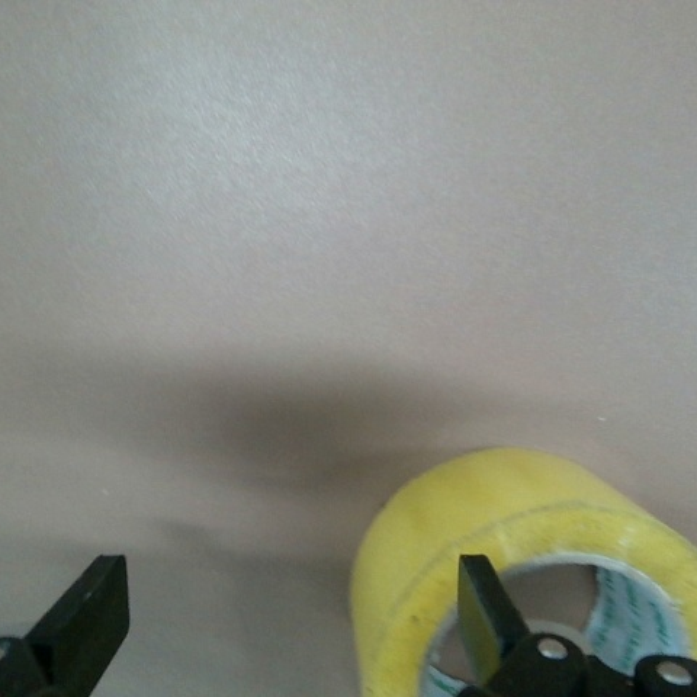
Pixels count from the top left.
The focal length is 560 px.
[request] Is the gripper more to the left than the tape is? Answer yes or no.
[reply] yes
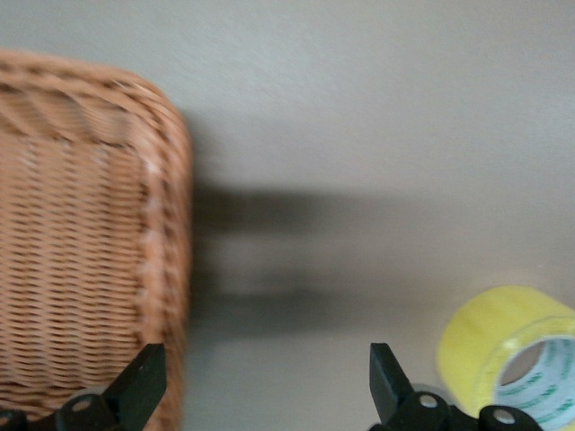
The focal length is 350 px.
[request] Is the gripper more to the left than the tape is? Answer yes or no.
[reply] yes
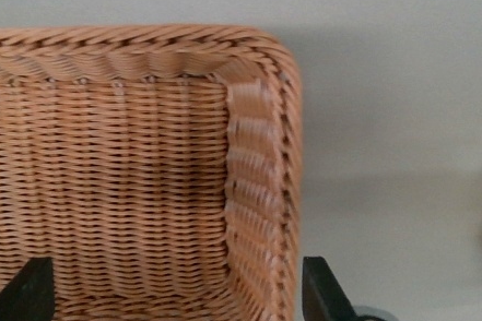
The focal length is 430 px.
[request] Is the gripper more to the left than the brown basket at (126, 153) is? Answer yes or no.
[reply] no
